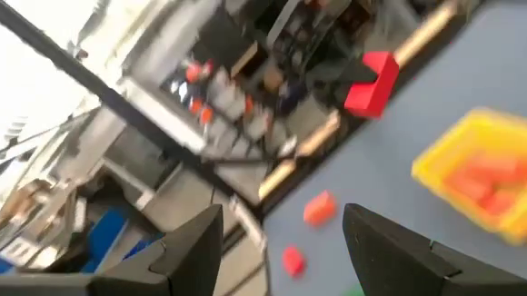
Laying a cloth over one half of the frame, right or left, which half leaves the red block near (x=367, y=98) uncovered?
=> Left
To slide the red block near (x=367, y=98) toward the centre of the photo, which side of it should you push on, left or right?
=> Right
